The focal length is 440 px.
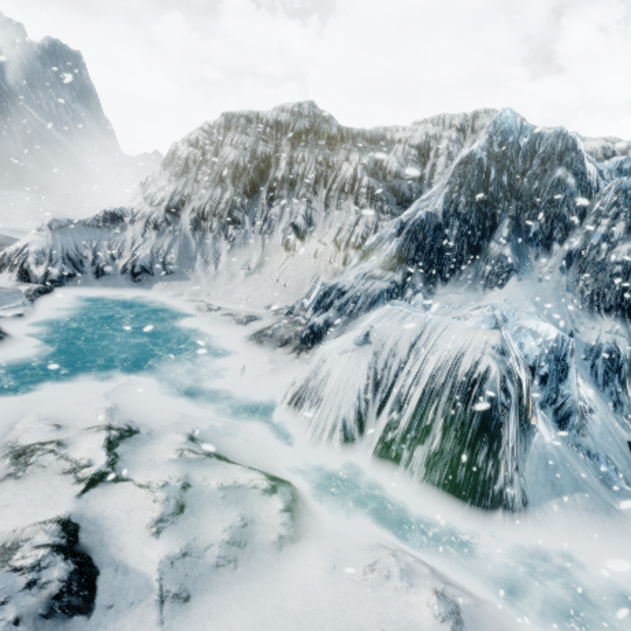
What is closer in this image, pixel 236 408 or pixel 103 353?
pixel 236 408

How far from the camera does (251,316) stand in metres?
8.54

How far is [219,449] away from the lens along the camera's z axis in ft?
14.8

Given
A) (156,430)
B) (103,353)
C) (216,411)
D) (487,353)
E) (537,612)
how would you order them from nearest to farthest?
(537,612) < (156,430) < (487,353) < (216,411) < (103,353)

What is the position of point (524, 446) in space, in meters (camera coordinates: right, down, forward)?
(2.23, 1.39, 4.74)

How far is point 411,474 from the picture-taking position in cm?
462

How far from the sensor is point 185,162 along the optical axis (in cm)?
1233

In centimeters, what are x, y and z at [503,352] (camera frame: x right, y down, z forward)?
(211, 41, 499)

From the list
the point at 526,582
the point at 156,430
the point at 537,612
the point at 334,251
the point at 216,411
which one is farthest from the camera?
the point at 334,251

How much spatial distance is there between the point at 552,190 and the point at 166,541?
32.9ft

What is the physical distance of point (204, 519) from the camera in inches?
137

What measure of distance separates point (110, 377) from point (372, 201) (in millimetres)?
8393

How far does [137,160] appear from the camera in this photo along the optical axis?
59.7m

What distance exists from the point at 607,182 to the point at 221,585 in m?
11.6

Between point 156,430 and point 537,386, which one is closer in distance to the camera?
point 156,430

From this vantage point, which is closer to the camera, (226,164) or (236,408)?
(236,408)

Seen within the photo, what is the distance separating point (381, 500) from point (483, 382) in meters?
1.63

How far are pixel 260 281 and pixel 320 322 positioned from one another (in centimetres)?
328

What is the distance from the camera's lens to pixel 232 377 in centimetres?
646

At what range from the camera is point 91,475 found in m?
3.60

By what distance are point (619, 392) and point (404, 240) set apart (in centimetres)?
447

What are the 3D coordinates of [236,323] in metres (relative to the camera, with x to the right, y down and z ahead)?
(-1.53, 0.15, 8.41)

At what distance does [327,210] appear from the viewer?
12.0 m
